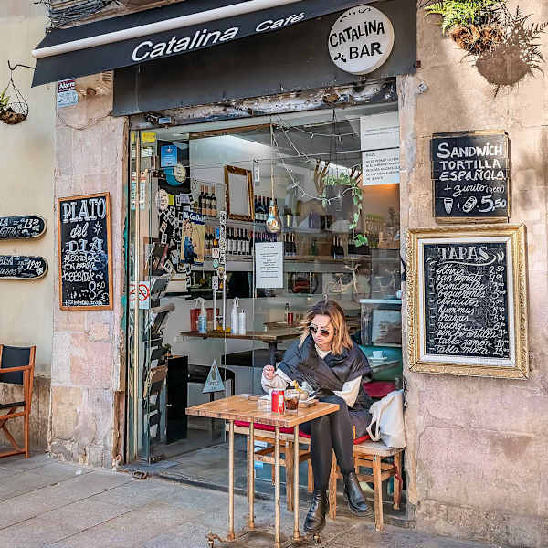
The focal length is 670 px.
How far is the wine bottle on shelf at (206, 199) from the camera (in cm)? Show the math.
Endpoints: (206, 183), (206, 216)
Actual size: about 33.3 cm
Apparent size = 216 - 183 = 33 px
Distance from the camera = focal length * actual size / apparent size = 670 * 33.3 / 33 = 676.1 cm
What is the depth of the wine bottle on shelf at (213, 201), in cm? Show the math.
Endpoints: (212, 186), (213, 217)
Actual size: about 31.1 cm
Apparent size = sqrt((213 - 212)^2 + (217 - 186)^2) = 31 px
Distance from the camera = focal length * actual size / apparent size = 670 * 31.1 / 31 = 672.2 cm
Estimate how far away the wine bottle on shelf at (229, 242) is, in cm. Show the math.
Endpoints: (229, 227), (229, 254)
Actual size: about 27.7 cm
Apparent size = 254 - 227 = 27 px
Distance from the camera = focal length * actual size / apparent size = 670 * 27.7 / 27 = 687.4 cm
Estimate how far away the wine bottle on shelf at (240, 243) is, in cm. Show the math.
Endpoints: (241, 228), (239, 255)
Actual size: about 25.9 cm
Apparent size = sqrt((241 - 239)^2 + (255 - 228)^2) = 27 px
Distance from the camera = focal length * actual size / apparent size = 670 * 25.9 / 27 = 642.7 cm
